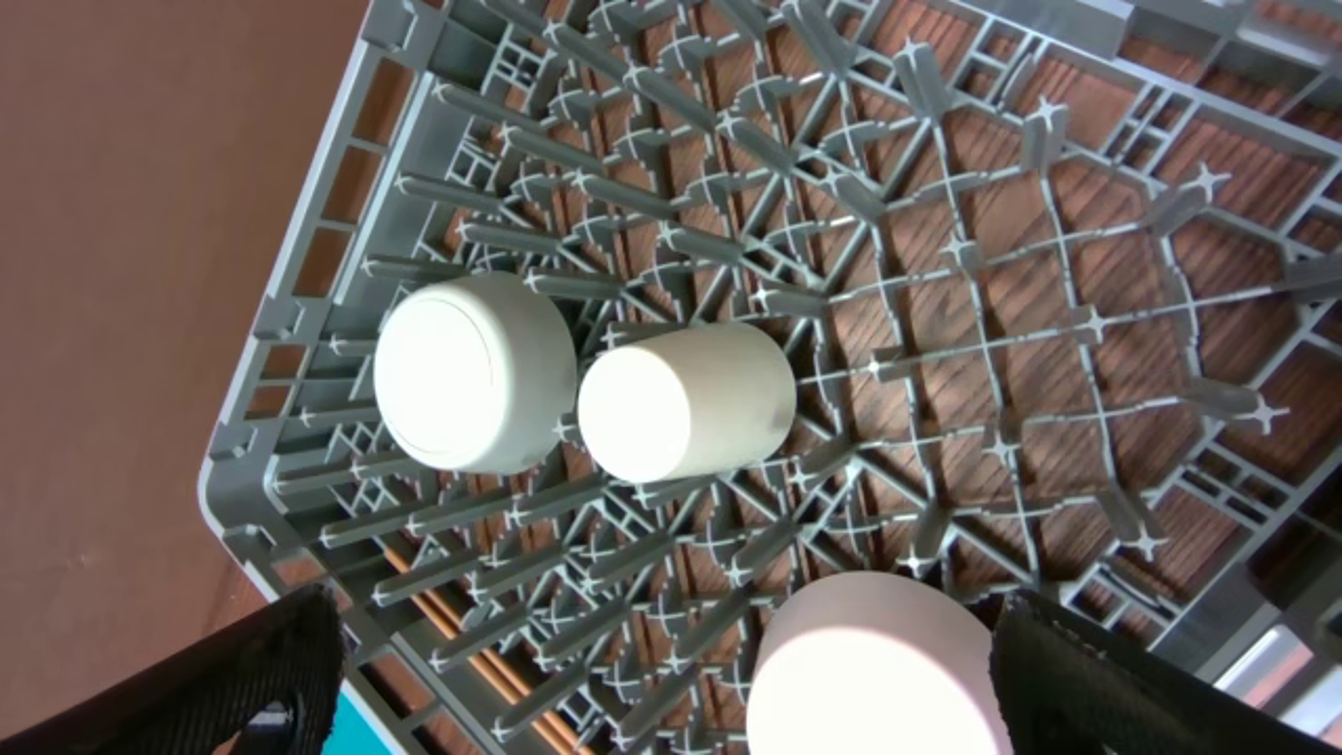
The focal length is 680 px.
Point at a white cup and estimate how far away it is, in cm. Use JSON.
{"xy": [686, 397], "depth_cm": 26.9}
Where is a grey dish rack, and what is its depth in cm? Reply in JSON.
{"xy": [552, 552], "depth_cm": 41.7}
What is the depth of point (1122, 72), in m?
0.28
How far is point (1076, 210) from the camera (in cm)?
29.2
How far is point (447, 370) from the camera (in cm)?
35.0
